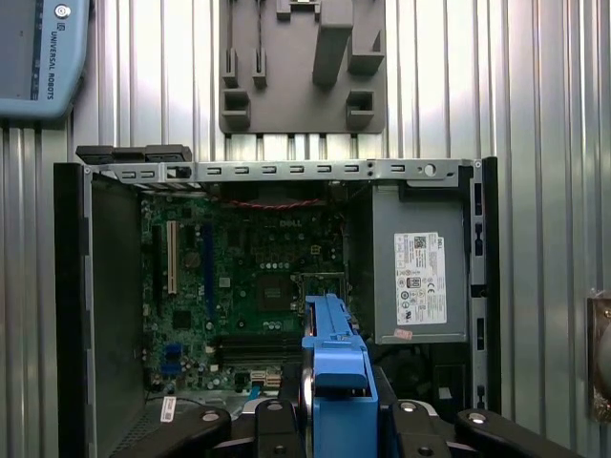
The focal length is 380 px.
What's the distance from my viewpoint to the grey power supply at (420, 278)?
[A] 65.9 cm
[B] 15.5 cm
[C] 32.0 cm
Answer:
[C]
Could you estimate how far the green motherboard at (248, 278) is from the camera?
[A] 29.5 cm
[B] 45.6 cm
[C] 12.3 cm
[D] 19.1 cm
Answer:
[B]
If I drew a straight line from the grey power supply at (420, 278) to the green motherboard at (248, 278), how long would it be?
[A] 59.9 cm
[B] 12.9 cm
[C] 35.9 cm
[D] 21.6 cm
Answer:
[D]
